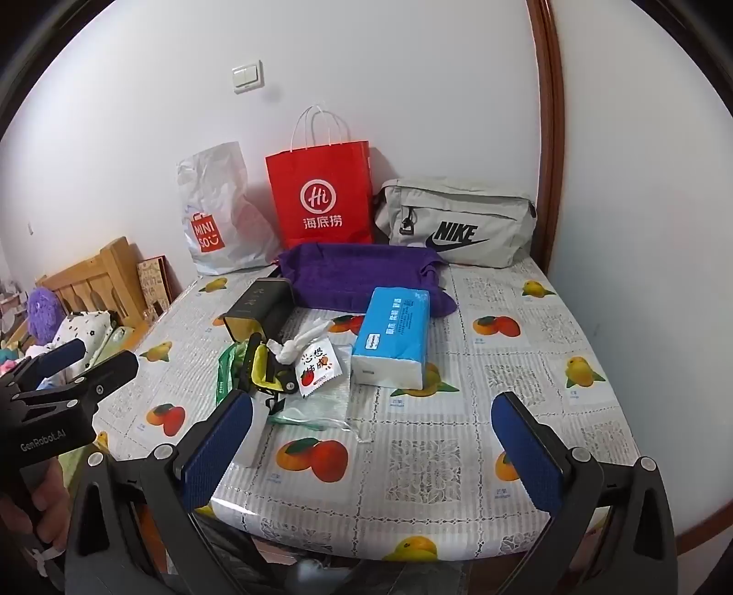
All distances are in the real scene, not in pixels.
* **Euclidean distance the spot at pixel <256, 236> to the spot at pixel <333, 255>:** 19.8 cm.
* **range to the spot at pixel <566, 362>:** 35.4 cm.
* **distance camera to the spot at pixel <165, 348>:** 44.4 cm.
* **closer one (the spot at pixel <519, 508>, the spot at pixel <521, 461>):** The spot at pixel <521, 461>.
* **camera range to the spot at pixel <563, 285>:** 66.0 cm.
